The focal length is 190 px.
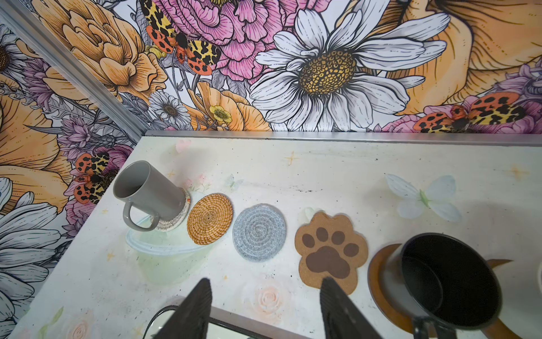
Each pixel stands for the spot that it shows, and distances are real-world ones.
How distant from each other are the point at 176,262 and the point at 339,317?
397 mm

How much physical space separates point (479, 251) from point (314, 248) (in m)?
0.24

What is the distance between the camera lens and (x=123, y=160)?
0.66 meters

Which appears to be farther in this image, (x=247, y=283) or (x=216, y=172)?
(x=216, y=172)

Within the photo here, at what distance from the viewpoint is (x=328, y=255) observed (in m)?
0.32

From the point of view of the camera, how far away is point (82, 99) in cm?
53.8

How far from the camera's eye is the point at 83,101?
541mm

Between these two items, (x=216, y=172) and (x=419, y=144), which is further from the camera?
(x=216, y=172)

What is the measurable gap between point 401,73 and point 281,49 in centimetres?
21.2

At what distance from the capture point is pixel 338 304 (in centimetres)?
7.3

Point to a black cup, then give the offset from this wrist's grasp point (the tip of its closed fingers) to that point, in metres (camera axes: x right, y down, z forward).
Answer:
[446, 278], offset (0.239, 0.071, 0.154)

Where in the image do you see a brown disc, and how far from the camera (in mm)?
(378, 273), 283 mm

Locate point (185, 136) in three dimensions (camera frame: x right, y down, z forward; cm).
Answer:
(-24.8, -12.4, 59.1)

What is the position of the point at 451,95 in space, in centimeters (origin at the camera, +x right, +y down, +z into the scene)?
(32.8, -13.9, 33.4)

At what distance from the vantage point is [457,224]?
0.30 m

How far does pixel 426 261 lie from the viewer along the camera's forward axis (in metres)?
0.26

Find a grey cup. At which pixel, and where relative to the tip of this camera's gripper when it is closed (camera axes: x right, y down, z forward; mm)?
[149, 191], offset (-217, -30, 264)

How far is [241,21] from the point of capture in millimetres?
323

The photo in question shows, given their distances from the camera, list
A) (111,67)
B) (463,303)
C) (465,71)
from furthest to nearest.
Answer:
(111,67), (465,71), (463,303)

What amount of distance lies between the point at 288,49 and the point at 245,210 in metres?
0.30
